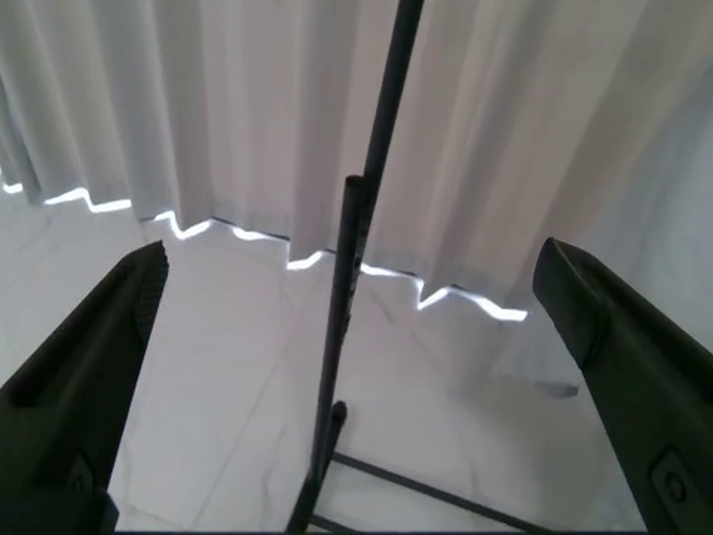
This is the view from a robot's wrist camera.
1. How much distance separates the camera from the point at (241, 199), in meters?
Around 1.416m.
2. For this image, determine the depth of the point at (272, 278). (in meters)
It's about 1.406m away.
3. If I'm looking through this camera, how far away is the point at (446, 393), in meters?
It's roughly 1.211m from the lens.
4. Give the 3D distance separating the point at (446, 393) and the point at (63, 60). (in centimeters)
Roughly 132.1cm in a straight line.
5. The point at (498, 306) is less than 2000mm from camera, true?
yes
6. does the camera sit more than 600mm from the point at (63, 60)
yes
